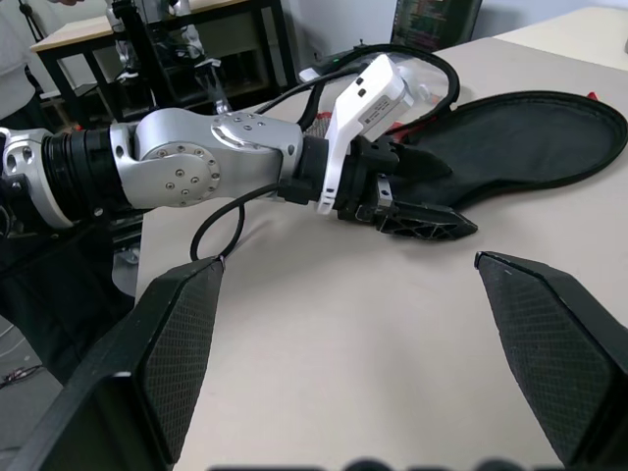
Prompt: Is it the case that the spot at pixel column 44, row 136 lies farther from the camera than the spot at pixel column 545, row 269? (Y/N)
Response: Y.

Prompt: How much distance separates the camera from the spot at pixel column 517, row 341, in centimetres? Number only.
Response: 8.4

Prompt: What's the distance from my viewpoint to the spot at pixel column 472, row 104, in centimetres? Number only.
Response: 44.1

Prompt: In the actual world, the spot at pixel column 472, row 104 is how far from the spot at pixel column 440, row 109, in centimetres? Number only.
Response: 4.4

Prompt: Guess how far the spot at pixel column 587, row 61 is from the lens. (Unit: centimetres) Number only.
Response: 49.3

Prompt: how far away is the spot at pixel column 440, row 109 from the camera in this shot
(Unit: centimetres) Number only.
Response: 43.0

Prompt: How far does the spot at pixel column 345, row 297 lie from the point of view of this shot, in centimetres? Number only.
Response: 27.1

